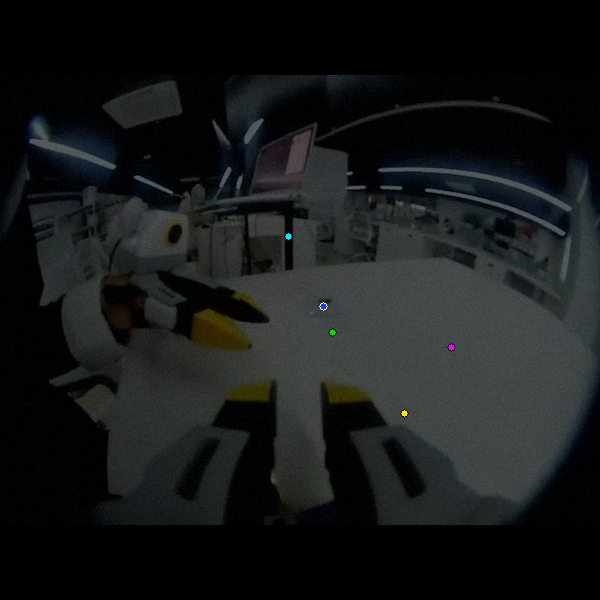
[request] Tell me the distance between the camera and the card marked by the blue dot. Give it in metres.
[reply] 0.31
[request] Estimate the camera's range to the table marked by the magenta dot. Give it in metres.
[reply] 0.21
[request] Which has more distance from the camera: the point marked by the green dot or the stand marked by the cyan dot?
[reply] stand marked by the cyan dot
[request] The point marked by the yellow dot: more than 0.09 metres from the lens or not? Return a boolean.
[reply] True
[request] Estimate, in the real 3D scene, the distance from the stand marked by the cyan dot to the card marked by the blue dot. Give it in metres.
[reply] 0.50
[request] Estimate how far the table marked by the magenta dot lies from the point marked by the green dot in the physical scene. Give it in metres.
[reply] 0.18
